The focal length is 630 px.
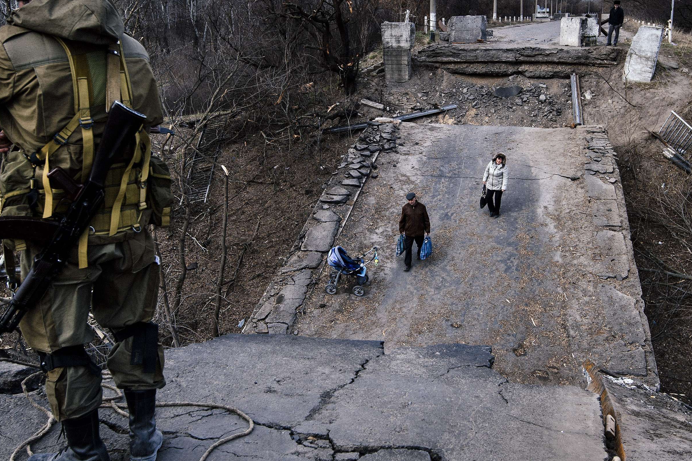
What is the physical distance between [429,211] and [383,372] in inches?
238

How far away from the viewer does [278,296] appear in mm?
8417

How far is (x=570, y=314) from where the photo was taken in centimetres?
765

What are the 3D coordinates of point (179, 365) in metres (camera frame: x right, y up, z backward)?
(-1.08, -0.88, -4.30)

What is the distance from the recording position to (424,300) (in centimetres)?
841

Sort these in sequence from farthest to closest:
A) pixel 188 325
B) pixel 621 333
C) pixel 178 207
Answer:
pixel 178 207
pixel 188 325
pixel 621 333

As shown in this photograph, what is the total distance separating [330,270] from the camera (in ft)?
29.0

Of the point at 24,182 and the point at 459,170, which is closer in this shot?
the point at 24,182

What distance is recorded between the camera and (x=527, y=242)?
367 inches

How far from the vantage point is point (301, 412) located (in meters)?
3.58

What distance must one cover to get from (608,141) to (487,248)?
4263 millimetres

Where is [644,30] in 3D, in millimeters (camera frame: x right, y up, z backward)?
(6986, 4668, -13995)

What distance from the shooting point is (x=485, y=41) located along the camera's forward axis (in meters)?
18.6

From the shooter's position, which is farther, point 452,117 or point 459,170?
point 452,117

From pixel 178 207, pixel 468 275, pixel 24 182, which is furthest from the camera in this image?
pixel 178 207

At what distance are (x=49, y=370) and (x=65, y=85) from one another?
113 cm

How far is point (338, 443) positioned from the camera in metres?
3.16

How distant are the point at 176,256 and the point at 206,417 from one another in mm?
10015

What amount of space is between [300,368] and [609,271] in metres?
5.36

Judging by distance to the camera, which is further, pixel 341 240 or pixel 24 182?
pixel 341 240

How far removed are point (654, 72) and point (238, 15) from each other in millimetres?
17198

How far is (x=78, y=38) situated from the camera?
2.46 m

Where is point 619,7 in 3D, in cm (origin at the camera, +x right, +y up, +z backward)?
(746, 608, -1633)
